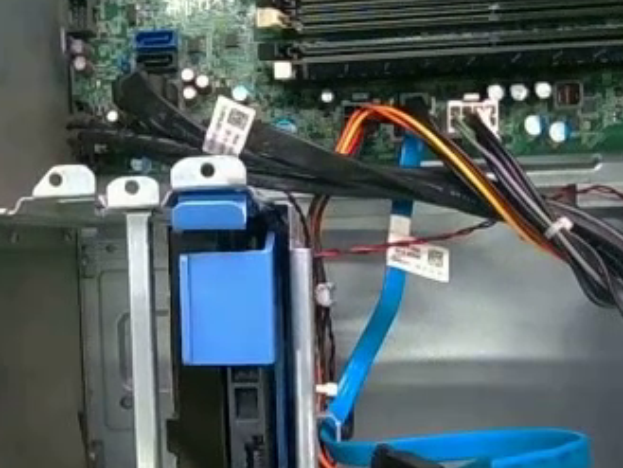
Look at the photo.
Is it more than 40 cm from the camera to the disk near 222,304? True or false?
false
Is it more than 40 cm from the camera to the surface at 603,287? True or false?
false
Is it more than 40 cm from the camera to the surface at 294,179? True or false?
false
